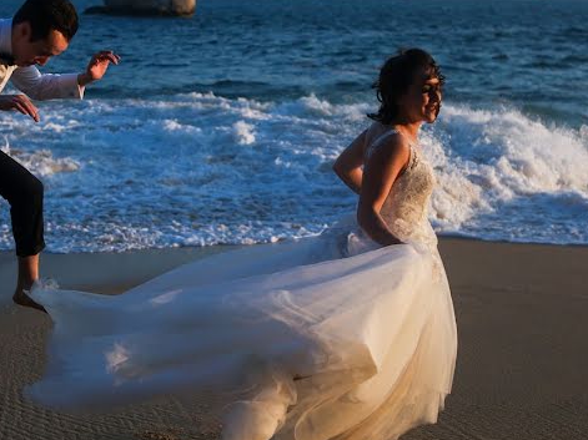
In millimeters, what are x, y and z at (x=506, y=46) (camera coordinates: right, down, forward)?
(8544, -7021, 42095)

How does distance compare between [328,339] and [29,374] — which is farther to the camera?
[29,374]

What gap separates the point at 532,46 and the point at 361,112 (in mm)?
26509

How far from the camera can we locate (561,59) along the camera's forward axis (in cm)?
3505

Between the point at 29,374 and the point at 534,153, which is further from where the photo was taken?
the point at 534,153

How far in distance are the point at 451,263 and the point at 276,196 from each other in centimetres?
325

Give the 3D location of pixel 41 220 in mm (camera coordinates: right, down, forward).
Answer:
(-1302, 1, 5230)

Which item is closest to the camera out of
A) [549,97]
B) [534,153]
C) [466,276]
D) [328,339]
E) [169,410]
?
[328,339]

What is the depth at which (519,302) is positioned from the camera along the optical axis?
732cm

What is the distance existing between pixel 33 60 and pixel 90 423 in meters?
1.83

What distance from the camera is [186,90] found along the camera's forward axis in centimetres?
2395

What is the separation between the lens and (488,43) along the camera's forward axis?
4520 centimetres

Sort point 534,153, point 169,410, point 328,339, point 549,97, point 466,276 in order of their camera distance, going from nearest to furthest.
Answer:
point 328,339 < point 169,410 < point 466,276 < point 534,153 < point 549,97

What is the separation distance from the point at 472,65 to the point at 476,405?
28.2m

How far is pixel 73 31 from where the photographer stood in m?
5.10

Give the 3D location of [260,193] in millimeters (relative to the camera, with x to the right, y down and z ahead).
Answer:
(-377, -292, 11439)

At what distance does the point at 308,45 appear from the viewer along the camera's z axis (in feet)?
133

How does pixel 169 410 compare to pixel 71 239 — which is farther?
pixel 71 239

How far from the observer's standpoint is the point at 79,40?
44.1m

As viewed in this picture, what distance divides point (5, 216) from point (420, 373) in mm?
6640

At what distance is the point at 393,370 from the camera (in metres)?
3.96

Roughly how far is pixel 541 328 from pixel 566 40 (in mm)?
43110

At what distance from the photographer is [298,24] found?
60.1 m
